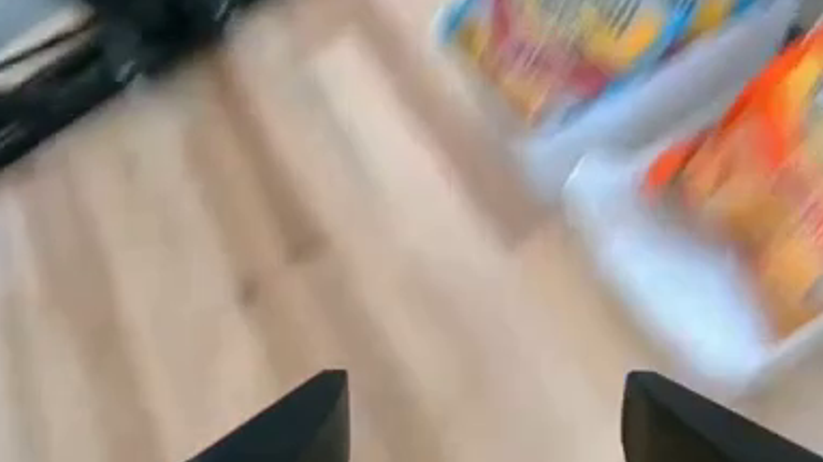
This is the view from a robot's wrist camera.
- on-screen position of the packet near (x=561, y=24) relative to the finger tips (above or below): above
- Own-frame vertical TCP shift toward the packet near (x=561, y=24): up
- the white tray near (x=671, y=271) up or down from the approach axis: down
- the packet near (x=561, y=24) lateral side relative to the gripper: right
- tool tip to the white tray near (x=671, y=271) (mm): 335
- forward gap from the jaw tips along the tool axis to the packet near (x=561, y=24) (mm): 325
